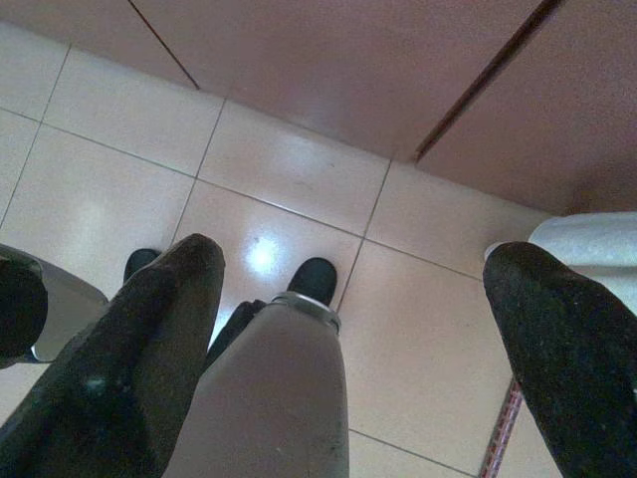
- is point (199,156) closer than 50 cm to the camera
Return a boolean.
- False
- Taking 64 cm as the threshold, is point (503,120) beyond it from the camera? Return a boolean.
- False
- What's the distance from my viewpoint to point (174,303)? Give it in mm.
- About 70 mm.
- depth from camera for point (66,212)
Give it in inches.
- It's about 26.5 in away.
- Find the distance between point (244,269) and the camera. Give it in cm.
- It's roughly 65.9 cm from the lens.
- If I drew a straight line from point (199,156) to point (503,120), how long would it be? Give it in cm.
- Roughly 46.8 cm.
